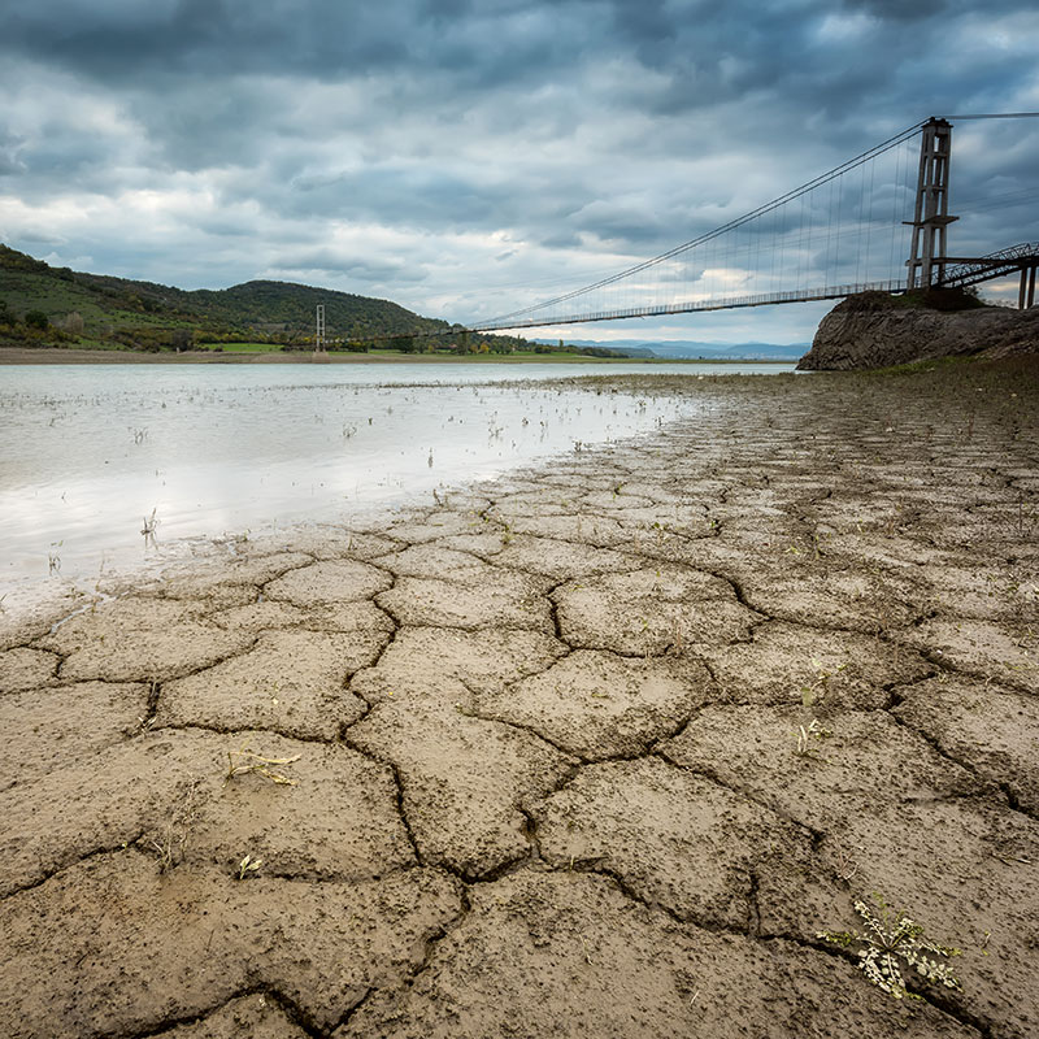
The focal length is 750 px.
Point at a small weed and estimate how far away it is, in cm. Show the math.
Location: (894, 950)
Endpoints: (817, 931), (959, 983)
Size in the image = √((959 − 817)² + (983 − 931)²) = 151 px
Real size ≈ 15.0 cm
Depth = focal length × real size ÷ size in the image = 750 × 15.0 ÷ 151 = 74.5 cm
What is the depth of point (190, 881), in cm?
82.6
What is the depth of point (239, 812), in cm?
93.8
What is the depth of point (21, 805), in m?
0.943
